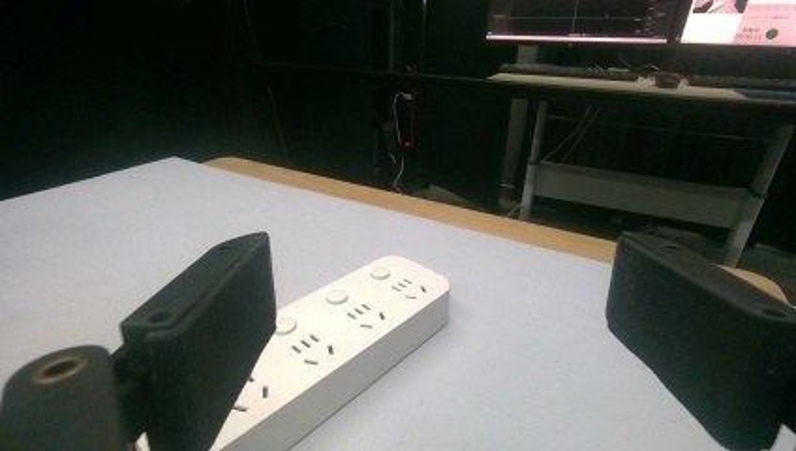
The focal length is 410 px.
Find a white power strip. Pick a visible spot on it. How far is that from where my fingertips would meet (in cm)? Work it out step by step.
Where the fingertips would meet: at (429, 249), depth ≈ 11.2 cm
White power strip: at (352, 327), depth ≈ 25.5 cm
Ahead = object depth - fingertip depth = 25.5 - 11.2 = 14.3 cm
Right of the fingertips ≈ -3.7 cm
Down from the fingertips ≈ 5.7 cm
Total distance = sqrt(ahead^2 + right^2 + down^2) = sqrt(14.3^2 + (-3.7)^2 + 5.7^2) = 15.8 cm
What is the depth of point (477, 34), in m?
1.98
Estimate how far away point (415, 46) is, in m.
2.14
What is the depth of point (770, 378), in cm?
6.2
